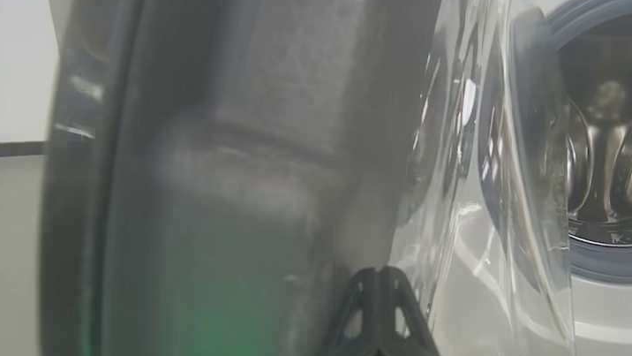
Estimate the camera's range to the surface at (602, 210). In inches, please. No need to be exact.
30 inches
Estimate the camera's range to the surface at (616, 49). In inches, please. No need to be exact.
25 inches
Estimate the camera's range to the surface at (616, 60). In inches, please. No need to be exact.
26 inches
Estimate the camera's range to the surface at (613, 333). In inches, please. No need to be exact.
19 inches
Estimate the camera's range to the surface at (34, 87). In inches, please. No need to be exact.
56 inches
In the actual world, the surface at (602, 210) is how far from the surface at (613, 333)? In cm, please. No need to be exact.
36 centimetres
